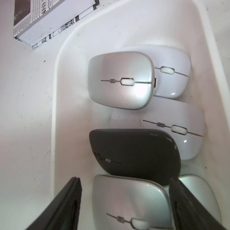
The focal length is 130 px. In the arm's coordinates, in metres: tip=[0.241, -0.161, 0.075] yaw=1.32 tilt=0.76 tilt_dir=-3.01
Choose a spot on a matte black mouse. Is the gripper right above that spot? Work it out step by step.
Matte black mouse: at (134, 153)
Spot straight below the gripper: (138, 179)
Error right in the image ≈ -0.005 m
Error up in the image ≈ 0.019 m
Image right, in the arm's axes = (cos(yaw), sin(yaw)) = (cos(1.32), sin(1.32)) = (0.248, 0.969)
Image up, in the arm's axes = (-sin(yaw), cos(yaw)) = (-0.969, 0.248)
Move = error right × image right + error up × image up = -0.005 × (0.248, 0.969) + 0.019 × (-0.969, 0.248) = (-0.020, 0.000) m
Goal = tip + move = (0.241, -0.161) + (-0.020, 0.000) = (0.221, -0.161) m
Length of the move = √((-0.020)² + 0.000²) = 0.02000 m
Lined up (within 0.02 m)? 0.02000 ≥ 0.02, so no
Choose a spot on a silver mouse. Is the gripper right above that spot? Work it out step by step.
Silver mouse: at (130, 201)
Spot straight below the gripper: (138, 179)
Error right in the image ≈ -0.008 m
Error up in the image ≈ -0.018 m
Image right, in the arm's axes = (cos(yaw), sin(yaw)) = (cos(1.32), sin(1.32)) = (0.248, 0.969)
Image up, in the arm's axes = (-sin(yaw), cos(yaw)) = (-0.969, 0.248)
Move = error right × image right + error up × image up = -0.008 × (0.248, 0.969) + (-0.018) × (-0.969, 0.248) = (0.015, -0.012) m
Goal = tip + move = (0.241, -0.161) + (0.015, -0.012) = (0.256, -0.173) m
Length of the move = √(0.015² + (-0.012)²) = 0.019 m
Lined up (within 0.02 m)? 0.019 < 0.02, so yes
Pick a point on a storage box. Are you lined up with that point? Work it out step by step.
Storage box: at (56, 120)
Spot straight below the gripper: (138, 179)
Error right in the image ≈ -0.086 m
Error up in the image ≈ 0.053 m
Image right, in the arm's axes = (cos(yaw), sin(yaw)) = (cos(1.32), sin(1.32)) = (0.248, 0.969)
Image up, in the arm's axes = (-sin(yaw), cos(yaw)) = (-0.969, 0.248)
Move = error right × image right + error up × image up = -0.086 × (0.248, 0.969) + 0.053 × (-0.969, 0.248) = (-0.073, -0.070) m
Goal = tip + move = (0.241, -0.161) + (-0.073, -0.070) = (0.168, -0.231) m
Length of the move = √((-0.073)² + (-0.070)²) = 0.101 m
Lined up (within 0.02 m)? 0.101 ≥ 0.02, so no
